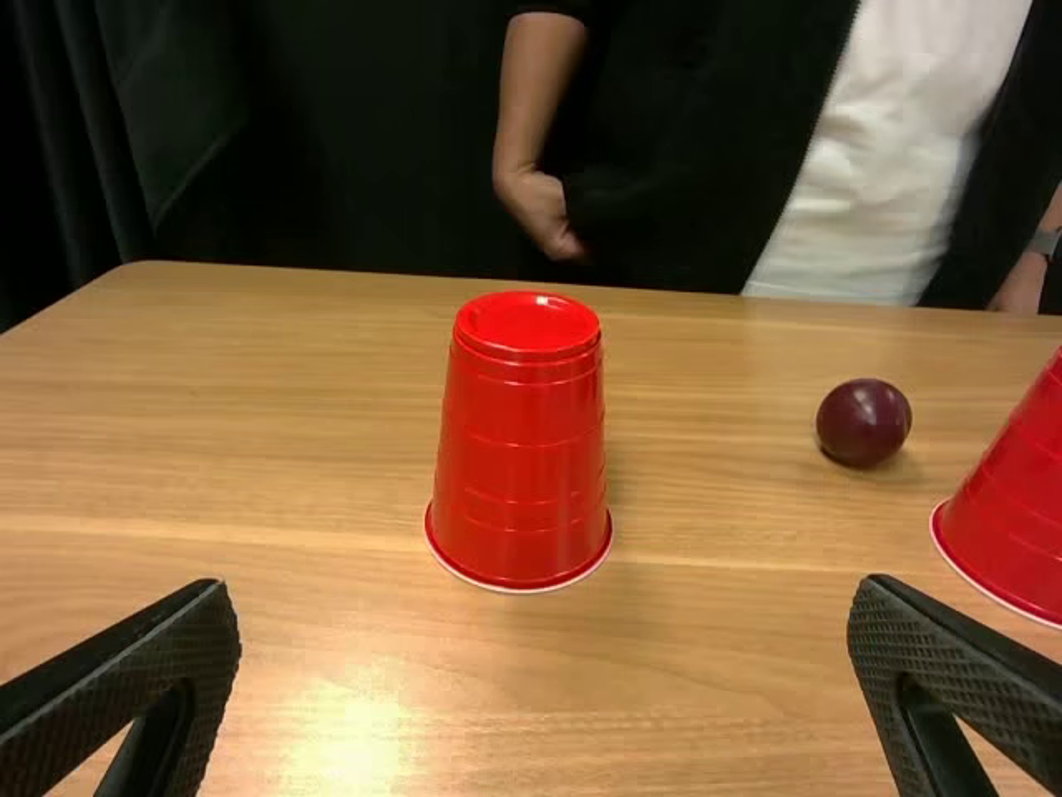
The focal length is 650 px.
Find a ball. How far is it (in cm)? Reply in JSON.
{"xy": [865, 415], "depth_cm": 36.4}
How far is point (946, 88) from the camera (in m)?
0.562
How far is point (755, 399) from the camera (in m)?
0.450
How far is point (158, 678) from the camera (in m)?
0.066
